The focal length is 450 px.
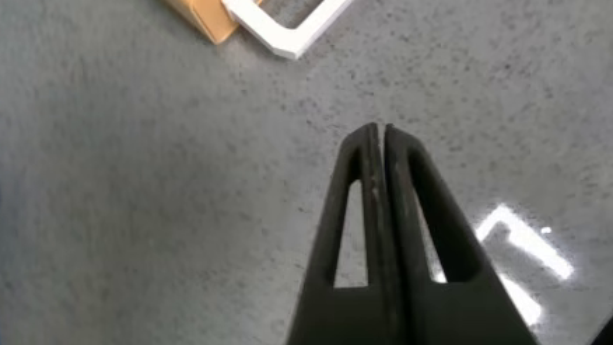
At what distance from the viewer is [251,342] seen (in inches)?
12.94

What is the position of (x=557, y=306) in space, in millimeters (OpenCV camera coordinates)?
(184, 98, 317)

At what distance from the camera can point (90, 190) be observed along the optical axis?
0.344 m

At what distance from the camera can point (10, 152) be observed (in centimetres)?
35.0

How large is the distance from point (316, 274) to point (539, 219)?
0.925ft

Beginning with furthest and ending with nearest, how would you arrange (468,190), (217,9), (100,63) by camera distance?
(100,63)
(468,190)
(217,9)

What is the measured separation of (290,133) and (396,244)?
0.247 meters

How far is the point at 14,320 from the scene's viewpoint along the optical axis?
34.0 centimetres

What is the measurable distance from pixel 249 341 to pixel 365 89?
202 mm

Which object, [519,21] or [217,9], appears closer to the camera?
[217,9]

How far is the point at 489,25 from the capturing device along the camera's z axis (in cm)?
33.5

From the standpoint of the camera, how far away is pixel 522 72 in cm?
33.1

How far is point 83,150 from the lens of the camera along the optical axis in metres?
0.346

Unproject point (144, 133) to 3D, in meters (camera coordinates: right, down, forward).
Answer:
(-0.119, -0.029, 0.345)

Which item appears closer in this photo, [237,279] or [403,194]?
[403,194]

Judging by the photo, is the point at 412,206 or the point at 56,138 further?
the point at 56,138

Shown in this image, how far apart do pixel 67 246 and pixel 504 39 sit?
35.9 centimetres

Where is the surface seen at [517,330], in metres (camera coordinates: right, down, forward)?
(0.035, 0.026, 0.073)

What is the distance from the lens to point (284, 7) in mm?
345

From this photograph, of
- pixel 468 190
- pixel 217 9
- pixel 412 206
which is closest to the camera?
pixel 412 206

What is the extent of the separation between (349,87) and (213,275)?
0.170m

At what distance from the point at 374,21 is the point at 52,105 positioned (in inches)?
9.84

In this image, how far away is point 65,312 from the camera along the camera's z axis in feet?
1.109
